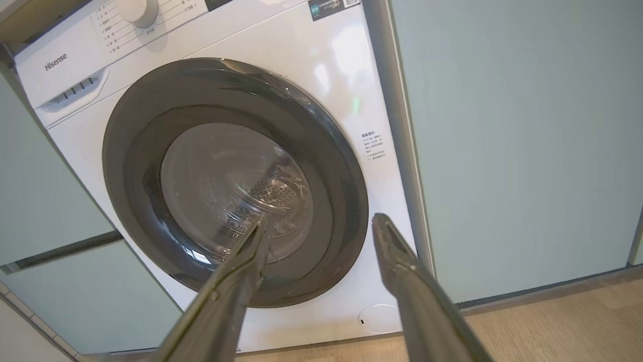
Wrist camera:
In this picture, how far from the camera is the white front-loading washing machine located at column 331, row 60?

0.363 m

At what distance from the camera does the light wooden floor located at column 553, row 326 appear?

0.518 m

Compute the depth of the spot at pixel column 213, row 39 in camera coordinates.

0.363 m

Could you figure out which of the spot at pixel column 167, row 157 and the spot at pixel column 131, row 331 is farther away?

the spot at pixel column 131, row 331

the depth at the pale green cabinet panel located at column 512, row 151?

0.412 m

